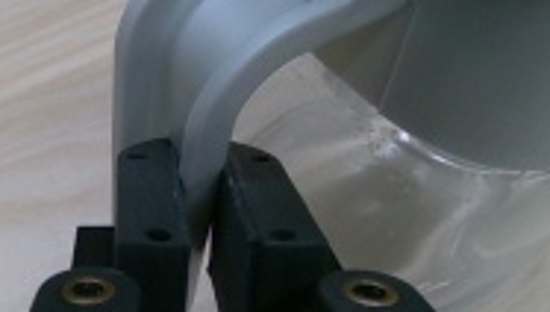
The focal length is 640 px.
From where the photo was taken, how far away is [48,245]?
0.510 feet

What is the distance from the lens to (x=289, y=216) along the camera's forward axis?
0.09 metres

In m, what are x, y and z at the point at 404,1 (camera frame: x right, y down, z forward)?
(0.017, -0.021, 0.093)

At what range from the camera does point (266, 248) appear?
82 mm

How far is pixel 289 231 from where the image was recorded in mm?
87

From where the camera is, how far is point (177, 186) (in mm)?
97

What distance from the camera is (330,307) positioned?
0.07 metres

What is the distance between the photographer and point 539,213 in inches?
7.05

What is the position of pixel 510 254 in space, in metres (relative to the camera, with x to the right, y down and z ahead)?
(0.059, 0.026, 0.175)

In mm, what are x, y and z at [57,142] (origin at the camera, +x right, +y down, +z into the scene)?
(-62, -4, 176)

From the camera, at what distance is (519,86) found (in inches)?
4.26

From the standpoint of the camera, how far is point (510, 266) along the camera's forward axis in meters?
0.17
